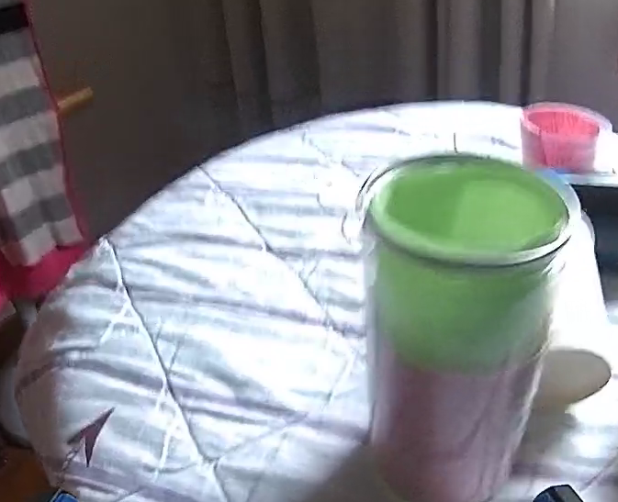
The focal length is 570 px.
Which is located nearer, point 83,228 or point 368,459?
point 368,459

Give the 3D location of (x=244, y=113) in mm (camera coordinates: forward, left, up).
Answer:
(1361, 155, 340)

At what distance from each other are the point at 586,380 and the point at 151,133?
1.37m

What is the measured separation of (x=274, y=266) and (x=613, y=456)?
9.05 inches

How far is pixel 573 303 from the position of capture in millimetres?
240

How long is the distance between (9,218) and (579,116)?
0.91 m

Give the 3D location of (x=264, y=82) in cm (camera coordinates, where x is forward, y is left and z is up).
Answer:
(128.5, 10.3, 39.7)

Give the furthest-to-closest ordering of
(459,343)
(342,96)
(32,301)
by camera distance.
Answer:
(342,96) → (32,301) → (459,343)

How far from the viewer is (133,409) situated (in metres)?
0.27

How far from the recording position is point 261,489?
9.05 inches

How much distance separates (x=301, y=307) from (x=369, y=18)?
2.996ft

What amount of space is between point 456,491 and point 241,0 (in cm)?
120.0

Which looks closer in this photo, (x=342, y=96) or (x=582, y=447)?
(x=582, y=447)

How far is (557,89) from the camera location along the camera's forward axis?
94.2 centimetres

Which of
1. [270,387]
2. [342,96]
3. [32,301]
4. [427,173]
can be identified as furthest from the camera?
[342,96]

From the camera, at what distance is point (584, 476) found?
218 millimetres

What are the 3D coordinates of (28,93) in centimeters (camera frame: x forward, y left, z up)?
(89.9, 49.2, 29.6)

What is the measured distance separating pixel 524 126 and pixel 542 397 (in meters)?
0.20

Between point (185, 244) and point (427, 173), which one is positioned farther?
point (185, 244)

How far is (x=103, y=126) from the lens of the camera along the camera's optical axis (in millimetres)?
1317

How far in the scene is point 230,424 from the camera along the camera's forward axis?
261mm

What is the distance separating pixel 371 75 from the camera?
3.766 feet

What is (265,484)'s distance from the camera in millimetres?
232
